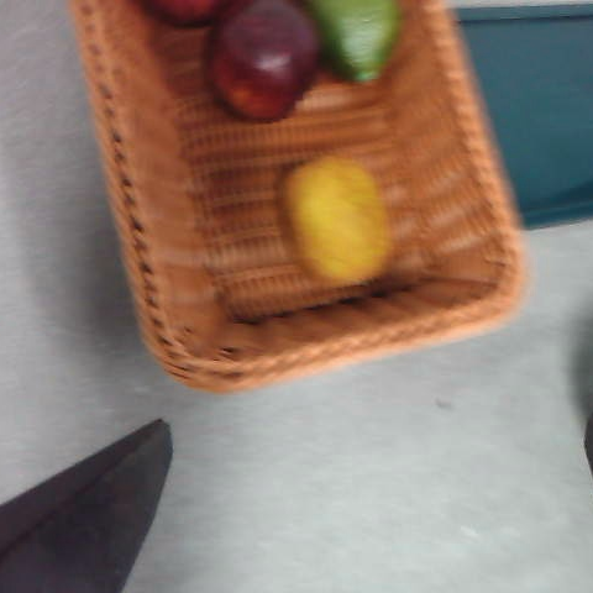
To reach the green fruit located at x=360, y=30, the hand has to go left.
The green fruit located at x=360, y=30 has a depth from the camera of thirty-two centimetres.
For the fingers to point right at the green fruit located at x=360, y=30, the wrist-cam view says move up.
